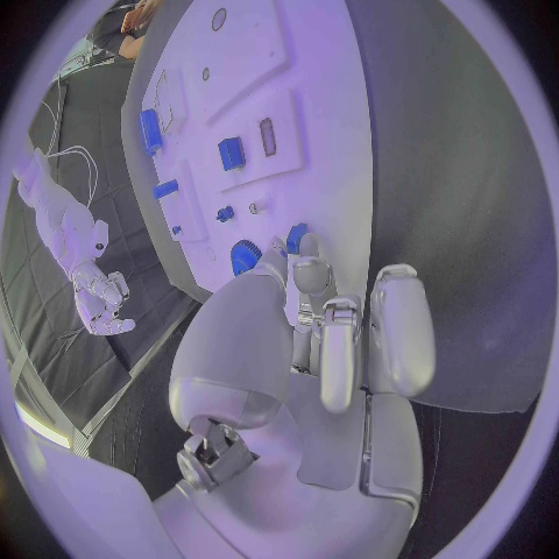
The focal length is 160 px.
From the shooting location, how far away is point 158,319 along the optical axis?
114.6 cm

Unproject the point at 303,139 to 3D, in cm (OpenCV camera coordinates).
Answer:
(1.6, -8.6, 10.1)

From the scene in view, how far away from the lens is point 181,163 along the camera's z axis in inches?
7.05

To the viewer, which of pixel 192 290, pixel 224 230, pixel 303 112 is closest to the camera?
pixel 303 112

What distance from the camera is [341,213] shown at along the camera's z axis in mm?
116

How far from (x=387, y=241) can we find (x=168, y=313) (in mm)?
1605

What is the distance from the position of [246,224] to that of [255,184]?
45mm

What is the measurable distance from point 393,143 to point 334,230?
70 mm

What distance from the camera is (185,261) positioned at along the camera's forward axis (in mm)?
380

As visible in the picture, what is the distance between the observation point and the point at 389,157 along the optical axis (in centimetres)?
8.1

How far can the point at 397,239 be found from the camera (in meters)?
0.10

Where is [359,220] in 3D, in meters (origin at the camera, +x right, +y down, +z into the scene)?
(0.059, -0.037, 0.110)

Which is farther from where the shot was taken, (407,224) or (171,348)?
(171,348)

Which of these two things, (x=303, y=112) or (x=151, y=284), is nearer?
(x=303, y=112)

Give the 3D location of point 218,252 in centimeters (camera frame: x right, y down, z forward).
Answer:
(-10.5, -3.9, 24.9)

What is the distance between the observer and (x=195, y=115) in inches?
5.37

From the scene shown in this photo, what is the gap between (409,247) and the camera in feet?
0.33

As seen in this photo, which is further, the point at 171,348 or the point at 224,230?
the point at 171,348

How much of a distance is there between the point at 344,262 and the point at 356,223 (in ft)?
0.11

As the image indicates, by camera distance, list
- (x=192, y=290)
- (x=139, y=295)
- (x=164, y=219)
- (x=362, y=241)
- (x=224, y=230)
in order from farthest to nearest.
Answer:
(x=139, y=295) → (x=192, y=290) → (x=164, y=219) → (x=224, y=230) → (x=362, y=241)

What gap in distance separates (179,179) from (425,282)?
12.41 inches

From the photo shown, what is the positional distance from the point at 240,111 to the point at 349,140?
0.10 metres

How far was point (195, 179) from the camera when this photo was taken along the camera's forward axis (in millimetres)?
192
